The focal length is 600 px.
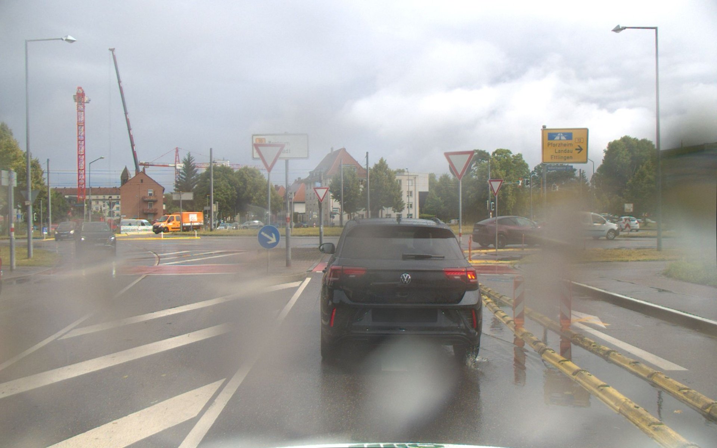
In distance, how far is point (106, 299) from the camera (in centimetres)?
1265

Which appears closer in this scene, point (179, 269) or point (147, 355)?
point (147, 355)

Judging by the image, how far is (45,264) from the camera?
24837mm

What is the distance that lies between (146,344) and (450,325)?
403 centimetres

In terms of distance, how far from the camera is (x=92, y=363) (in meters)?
6.63

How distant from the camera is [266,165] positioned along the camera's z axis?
15466 millimetres

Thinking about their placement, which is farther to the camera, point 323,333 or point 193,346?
point 193,346

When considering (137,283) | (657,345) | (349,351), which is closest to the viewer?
(349,351)

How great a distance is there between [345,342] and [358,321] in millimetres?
231

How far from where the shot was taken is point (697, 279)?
14.0m

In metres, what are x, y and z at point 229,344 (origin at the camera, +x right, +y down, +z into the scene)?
(-1.70, 1.49, 7.61)

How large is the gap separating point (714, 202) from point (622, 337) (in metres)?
75.6

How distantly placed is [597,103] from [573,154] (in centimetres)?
171

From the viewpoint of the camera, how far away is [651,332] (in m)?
8.47

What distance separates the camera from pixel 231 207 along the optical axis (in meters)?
15.3

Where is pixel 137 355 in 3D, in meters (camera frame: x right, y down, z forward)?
(-2.61, 1.49, 6.94)

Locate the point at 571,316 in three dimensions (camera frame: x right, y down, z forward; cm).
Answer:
(348, 153, 1012)

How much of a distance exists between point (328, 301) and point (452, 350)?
1.32 meters

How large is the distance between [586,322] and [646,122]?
1252 cm

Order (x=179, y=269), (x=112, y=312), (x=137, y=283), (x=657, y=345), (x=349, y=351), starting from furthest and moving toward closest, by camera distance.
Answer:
(x=179, y=269), (x=137, y=283), (x=112, y=312), (x=657, y=345), (x=349, y=351)

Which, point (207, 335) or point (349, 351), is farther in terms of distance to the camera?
point (207, 335)

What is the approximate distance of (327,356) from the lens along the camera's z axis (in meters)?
5.99

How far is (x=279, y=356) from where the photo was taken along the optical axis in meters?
6.01
